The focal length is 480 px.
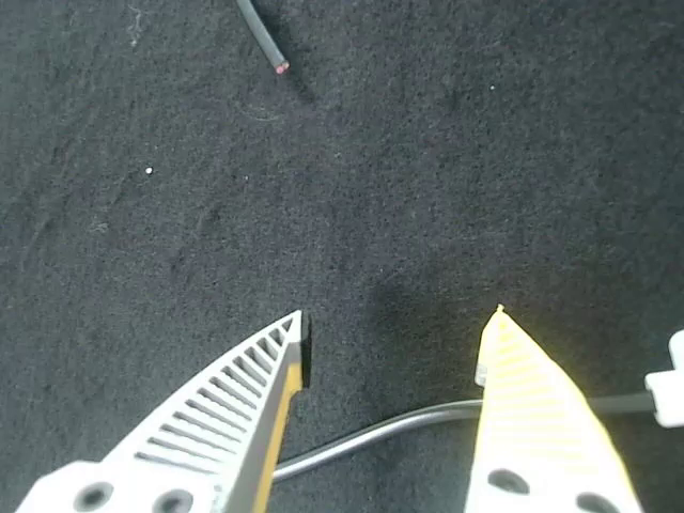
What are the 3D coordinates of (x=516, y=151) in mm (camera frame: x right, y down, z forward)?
(51, -27, 133)

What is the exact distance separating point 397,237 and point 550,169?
1.76 inches

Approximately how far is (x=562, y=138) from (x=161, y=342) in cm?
13.6

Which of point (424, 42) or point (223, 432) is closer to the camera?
point (223, 432)

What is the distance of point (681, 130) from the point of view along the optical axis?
0.400 feet

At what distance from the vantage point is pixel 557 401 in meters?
0.091

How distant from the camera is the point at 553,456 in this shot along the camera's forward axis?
8.0 cm

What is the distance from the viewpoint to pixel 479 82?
136mm

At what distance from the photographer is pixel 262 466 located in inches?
3.57

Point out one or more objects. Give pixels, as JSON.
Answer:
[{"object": "black cord", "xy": [406, 422]}]

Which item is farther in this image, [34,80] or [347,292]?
[34,80]

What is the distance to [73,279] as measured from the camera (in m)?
0.173

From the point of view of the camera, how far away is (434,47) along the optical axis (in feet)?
0.458

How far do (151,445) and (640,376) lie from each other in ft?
0.379

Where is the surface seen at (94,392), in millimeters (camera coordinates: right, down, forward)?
(-81, 49, 170)

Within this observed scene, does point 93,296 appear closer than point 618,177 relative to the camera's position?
No

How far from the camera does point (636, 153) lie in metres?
0.125

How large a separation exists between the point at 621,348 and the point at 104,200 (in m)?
0.165
